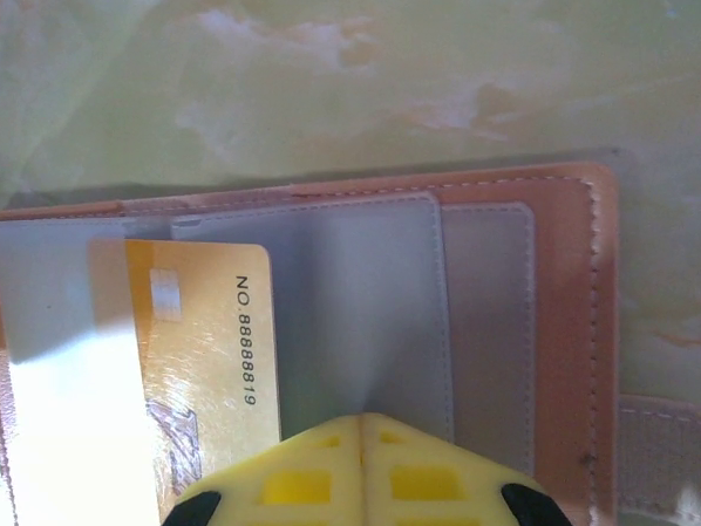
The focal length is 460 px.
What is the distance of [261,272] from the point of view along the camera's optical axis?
0.327 ft

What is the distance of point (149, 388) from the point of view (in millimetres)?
116

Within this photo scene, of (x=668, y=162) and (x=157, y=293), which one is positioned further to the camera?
(x=157, y=293)

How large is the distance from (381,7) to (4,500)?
18.2cm

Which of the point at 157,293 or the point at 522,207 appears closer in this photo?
the point at 522,207

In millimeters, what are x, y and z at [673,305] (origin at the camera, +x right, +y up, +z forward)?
(55, -7, 77)

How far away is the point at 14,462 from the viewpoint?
14.2 cm

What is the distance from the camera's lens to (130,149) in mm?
111

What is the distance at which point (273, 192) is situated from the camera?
0.098m

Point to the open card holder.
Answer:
[489, 293]

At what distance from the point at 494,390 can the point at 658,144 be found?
0.052 metres

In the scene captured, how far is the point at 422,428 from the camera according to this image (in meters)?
0.095

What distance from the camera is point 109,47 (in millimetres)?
109

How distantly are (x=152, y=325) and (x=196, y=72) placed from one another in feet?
0.200

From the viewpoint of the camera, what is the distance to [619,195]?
78mm

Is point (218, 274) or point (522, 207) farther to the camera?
point (218, 274)

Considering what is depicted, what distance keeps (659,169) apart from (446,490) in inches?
2.49

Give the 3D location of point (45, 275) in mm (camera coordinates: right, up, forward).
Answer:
(-83, -3, 122)
